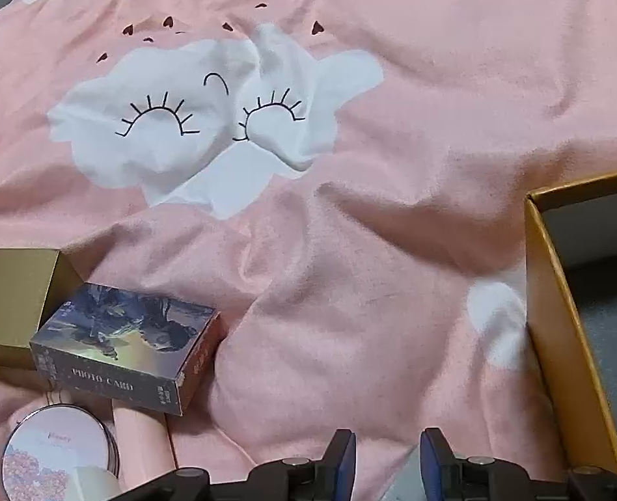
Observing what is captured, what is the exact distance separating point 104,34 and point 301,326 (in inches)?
16.57

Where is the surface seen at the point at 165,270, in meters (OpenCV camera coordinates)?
(-0.079, 0.009, 0.263)

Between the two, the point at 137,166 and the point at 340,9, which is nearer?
the point at 137,166

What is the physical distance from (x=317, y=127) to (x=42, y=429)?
0.813 feet

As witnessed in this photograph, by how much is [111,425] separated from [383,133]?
8.59 inches

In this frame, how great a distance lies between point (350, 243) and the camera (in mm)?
230

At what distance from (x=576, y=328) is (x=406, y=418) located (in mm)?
113

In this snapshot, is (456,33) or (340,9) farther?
(340,9)

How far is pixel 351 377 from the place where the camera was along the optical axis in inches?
8.41

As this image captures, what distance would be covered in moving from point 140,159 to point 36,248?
0.296ft

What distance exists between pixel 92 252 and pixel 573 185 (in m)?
0.257

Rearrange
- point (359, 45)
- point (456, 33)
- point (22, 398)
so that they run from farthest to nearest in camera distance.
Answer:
point (359, 45)
point (456, 33)
point (22, 398)

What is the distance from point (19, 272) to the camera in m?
0.248

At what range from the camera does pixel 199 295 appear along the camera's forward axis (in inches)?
10.07

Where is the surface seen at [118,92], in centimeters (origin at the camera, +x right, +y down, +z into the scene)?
(-14.6, -12.2, 33.7)

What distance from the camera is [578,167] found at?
204mm

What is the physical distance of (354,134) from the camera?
285 mm

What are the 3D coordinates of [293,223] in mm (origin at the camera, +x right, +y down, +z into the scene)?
(-7, -14, 244)

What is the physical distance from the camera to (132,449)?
21.5 centimetres

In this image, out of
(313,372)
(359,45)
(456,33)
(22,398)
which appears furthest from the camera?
(359,45)

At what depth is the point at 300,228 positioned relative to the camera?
23.9cm

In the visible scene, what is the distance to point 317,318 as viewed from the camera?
22.3 centimetres

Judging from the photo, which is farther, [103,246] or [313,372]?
[103,246]
